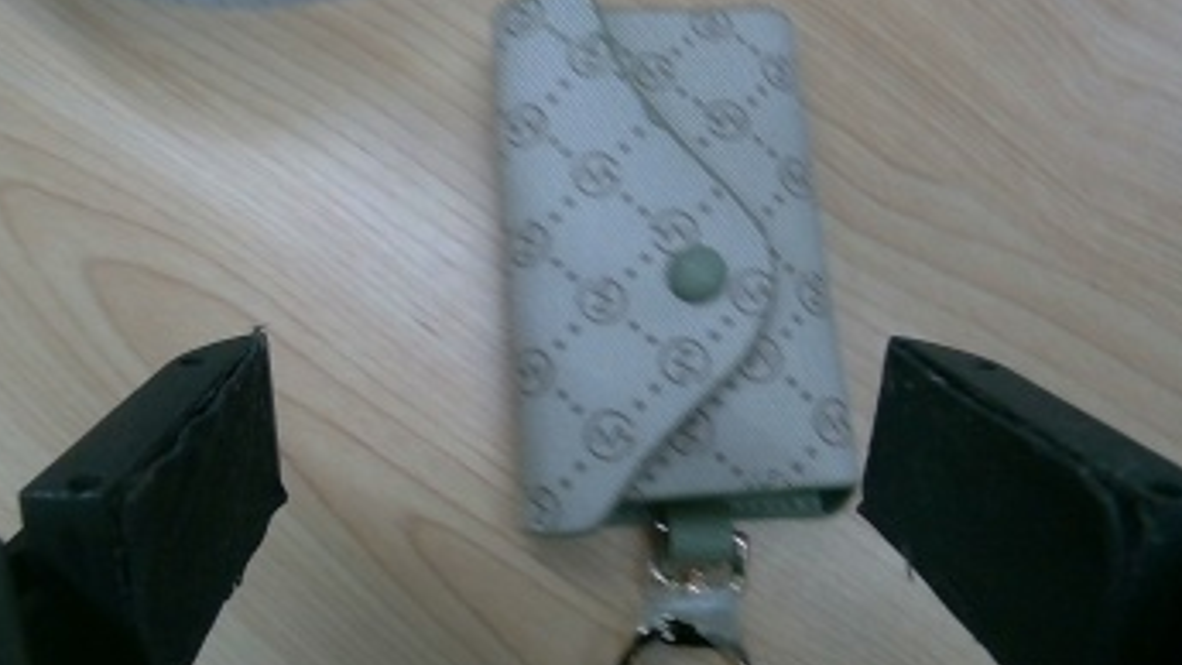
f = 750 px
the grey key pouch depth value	135 mm.
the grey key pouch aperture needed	61 mm.
